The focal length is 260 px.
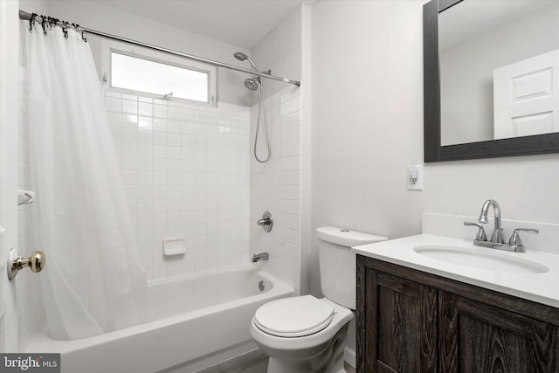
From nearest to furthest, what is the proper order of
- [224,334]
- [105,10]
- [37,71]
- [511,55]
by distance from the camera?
[511,55] < [37,71] < [224,334] < [105,10]

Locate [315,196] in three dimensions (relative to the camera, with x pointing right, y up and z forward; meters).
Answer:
(0.27, -0.07, 1.94)

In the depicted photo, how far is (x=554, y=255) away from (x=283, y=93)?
180 cm

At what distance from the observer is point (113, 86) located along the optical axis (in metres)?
1.98

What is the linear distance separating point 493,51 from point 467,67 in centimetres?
9

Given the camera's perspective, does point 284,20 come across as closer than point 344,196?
No

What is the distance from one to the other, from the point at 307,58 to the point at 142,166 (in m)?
1.53

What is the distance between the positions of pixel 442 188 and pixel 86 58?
191 centimetres

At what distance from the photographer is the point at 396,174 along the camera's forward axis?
4.53ft

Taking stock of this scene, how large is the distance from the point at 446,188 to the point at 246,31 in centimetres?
203

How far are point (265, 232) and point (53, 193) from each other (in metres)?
1.47

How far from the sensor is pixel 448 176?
3.85ft

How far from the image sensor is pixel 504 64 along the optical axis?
102 centimetres

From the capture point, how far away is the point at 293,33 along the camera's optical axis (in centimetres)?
201

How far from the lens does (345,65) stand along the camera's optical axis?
66.2 inches

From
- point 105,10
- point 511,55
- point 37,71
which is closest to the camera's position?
point 511,55

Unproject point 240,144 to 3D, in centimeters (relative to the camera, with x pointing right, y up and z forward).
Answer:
(-37, 40, 250)

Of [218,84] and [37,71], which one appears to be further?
[218,84]

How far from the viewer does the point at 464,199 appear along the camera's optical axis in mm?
1120

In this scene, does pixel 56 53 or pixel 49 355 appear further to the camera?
pixel 56 53

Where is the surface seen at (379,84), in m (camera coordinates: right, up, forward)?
(0.57, 0.58, 1.47)

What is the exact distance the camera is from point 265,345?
1168 millimetres

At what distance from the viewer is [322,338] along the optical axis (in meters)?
1.21
